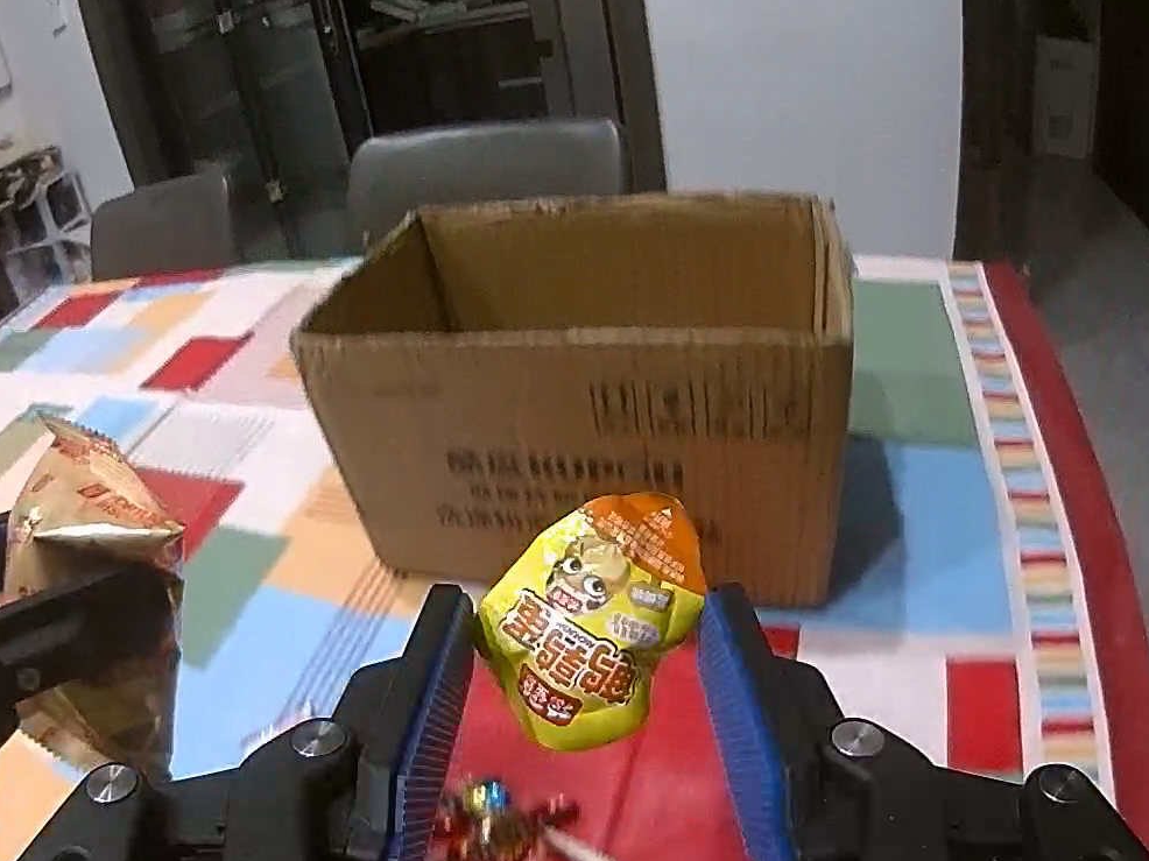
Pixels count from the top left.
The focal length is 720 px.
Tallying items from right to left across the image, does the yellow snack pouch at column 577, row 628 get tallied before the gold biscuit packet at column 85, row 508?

Yes.

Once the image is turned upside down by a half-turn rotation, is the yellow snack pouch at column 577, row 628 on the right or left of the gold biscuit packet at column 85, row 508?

Left.

